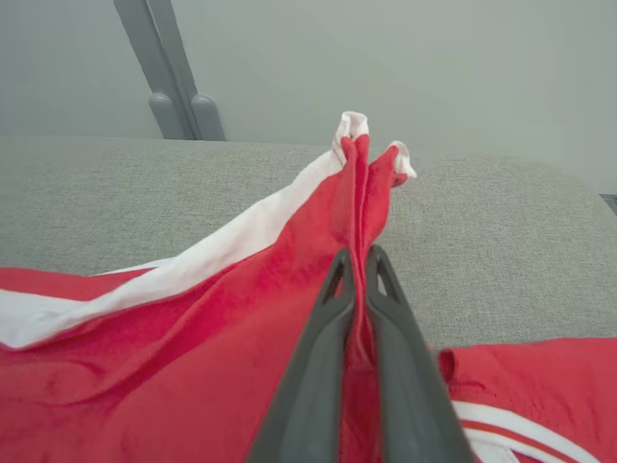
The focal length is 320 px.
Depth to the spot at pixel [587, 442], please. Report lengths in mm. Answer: 129 millimetres.
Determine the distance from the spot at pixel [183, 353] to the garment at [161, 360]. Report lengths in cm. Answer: 1.0 centimetres.
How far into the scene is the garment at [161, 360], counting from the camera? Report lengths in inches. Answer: 6.2 inches.
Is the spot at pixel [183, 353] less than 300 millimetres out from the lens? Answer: Yes.
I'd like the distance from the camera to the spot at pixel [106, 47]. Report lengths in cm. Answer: 48.8 centimetres.
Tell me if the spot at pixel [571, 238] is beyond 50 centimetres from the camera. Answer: No.
